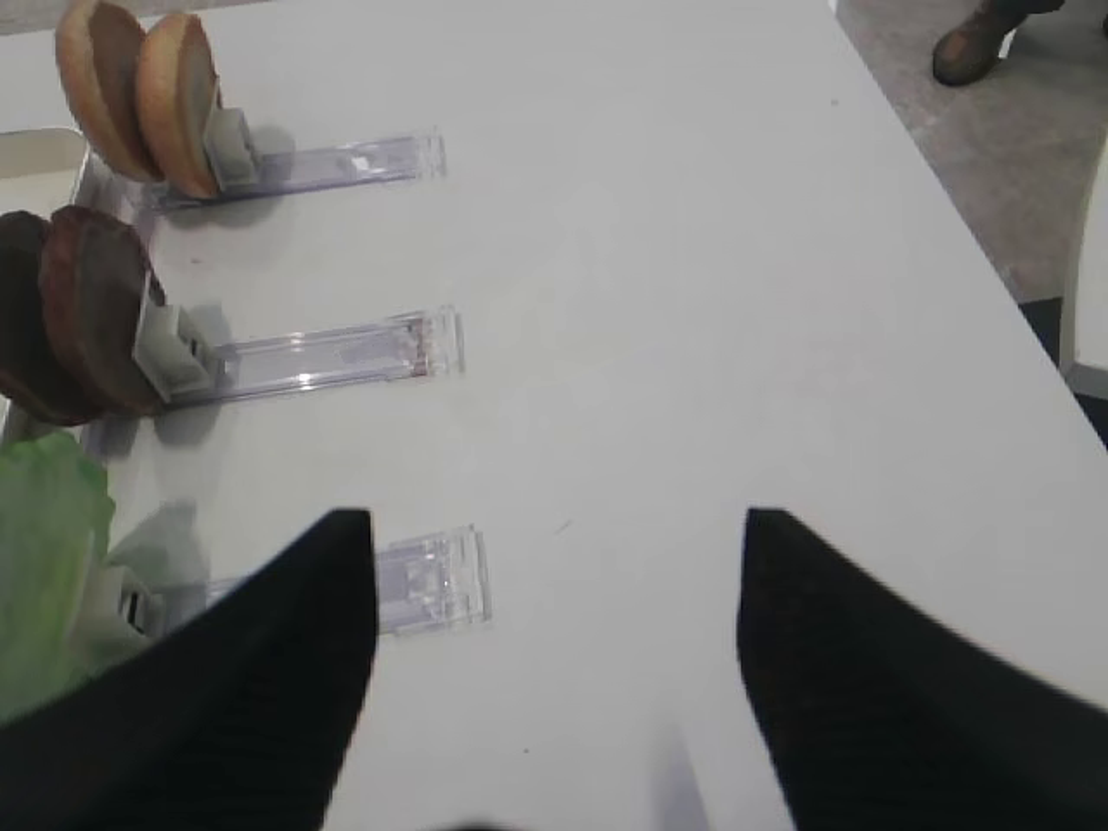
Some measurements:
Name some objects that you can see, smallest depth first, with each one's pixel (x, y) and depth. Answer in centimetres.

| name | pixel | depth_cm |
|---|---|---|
| green toy lettuce | [56, 504] | 29.6 |
| clear plastic rail | [431, 582] | 34.1 |
| toy burger bun | [97, 42] | 40.7 |
| clear plastic rail | [423, 343] | 41.8 |
| toy burger bun | [175, 85] | 42.3 |
| clear plastic rail | [409, 158] | 50.6 |

